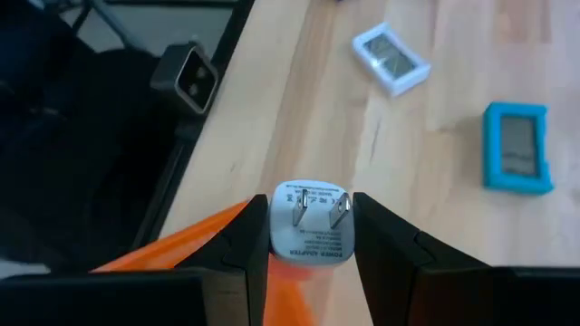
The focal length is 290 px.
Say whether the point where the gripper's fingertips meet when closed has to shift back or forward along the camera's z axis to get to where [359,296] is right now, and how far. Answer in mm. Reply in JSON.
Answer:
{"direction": "forward", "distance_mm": 90}

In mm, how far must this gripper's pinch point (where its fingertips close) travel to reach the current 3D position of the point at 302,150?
140

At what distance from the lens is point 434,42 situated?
0.847 feet

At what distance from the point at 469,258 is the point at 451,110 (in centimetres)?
20.1

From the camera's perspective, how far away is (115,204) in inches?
10.93

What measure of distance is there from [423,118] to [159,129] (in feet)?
0.803

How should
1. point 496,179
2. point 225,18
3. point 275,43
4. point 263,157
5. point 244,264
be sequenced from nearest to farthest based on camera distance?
point 244,264 < point 496,179 < point 263,157 < point 275,43 < point 225,18

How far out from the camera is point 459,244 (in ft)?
0.649

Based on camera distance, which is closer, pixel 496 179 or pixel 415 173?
pixel 496 179

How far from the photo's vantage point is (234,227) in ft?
0.255

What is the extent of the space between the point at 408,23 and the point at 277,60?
4.97 inches

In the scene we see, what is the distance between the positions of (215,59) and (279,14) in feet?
0.273

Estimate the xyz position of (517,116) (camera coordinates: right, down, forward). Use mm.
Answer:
(163, -31, 207)

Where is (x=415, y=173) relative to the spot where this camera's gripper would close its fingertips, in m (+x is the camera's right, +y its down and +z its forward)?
(0.085, -0.009, 0.113)

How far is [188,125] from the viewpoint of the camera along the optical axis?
0.275 m

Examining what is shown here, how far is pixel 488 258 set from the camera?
19.1 cm

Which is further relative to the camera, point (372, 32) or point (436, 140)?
point (372, 32)

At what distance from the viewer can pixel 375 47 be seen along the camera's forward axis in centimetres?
25.2

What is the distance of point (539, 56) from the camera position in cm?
23.3

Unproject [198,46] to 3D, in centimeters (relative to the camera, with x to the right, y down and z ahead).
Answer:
(-7.7, -9.8, 25.1)

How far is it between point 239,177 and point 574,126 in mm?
253

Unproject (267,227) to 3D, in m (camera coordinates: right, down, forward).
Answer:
(-0.006, 0.020, 0.089)

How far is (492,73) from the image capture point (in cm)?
23.6

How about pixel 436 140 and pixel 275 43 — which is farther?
pixel 275 43

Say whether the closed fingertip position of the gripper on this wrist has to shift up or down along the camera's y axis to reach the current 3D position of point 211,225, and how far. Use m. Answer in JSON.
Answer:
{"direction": "down", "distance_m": 0.020}

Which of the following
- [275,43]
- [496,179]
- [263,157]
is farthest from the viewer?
[275,43]

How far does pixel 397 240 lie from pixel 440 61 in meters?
0.232
